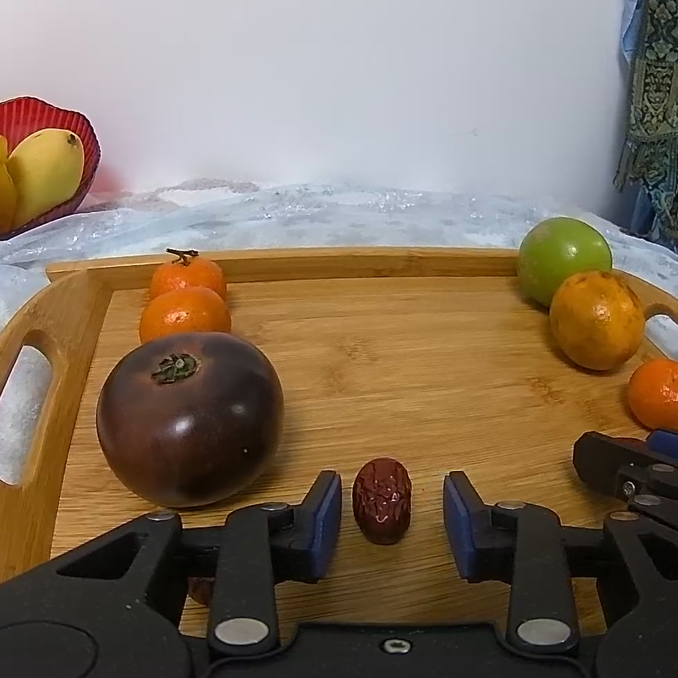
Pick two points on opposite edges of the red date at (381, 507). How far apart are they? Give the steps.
Actual span: about 2.9 cm
Edge pixels: (381, 457), (381, 545)
Span in pixels = 545 - 457 = 88 px
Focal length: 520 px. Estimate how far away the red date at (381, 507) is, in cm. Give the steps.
Depth = focal length * actual span / span in pixels = 520 * 2.9 / 88 = 17.1 cm
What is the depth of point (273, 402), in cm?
16.3
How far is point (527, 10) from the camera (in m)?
0.543
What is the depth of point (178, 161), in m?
0.543
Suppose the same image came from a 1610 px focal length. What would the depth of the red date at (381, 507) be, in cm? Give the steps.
Depth = focal length * actual span / span in pixels = 1610 * 2.9 / 88 = 53.1 cm
